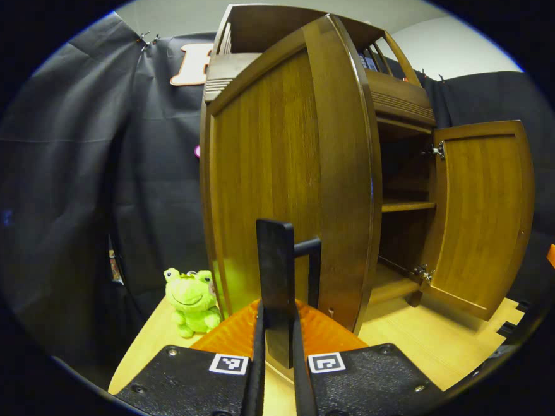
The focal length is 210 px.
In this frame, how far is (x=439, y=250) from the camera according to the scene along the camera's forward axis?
1.219 ft

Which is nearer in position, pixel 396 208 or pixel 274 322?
pixel 274 322

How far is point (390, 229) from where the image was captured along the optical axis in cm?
59.6

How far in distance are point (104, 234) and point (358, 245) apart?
2.186 feet

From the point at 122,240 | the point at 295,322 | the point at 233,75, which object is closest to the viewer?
the point at 295,322

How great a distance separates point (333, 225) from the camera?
116mm

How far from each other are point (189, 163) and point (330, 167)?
624 millimetres

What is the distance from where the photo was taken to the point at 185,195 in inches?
24.95

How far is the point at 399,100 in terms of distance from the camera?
321mm

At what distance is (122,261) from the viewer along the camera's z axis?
513 millimetres

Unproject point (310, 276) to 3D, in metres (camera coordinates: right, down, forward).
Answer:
(0.023, 0.052, 0.127)

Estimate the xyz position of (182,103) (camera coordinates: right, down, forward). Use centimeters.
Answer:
(-34.3, -43.6, 58.5)

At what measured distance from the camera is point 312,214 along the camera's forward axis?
5.25 inches

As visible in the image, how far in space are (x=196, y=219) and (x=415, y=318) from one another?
2.624ft

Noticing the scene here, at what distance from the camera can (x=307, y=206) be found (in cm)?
13.6

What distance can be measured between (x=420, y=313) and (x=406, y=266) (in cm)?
18.8

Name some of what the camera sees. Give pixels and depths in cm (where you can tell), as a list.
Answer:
- table (441, 344)
- green frog plush (192, 300): 39.6 cm

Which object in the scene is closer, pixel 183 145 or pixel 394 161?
pixel 394 161
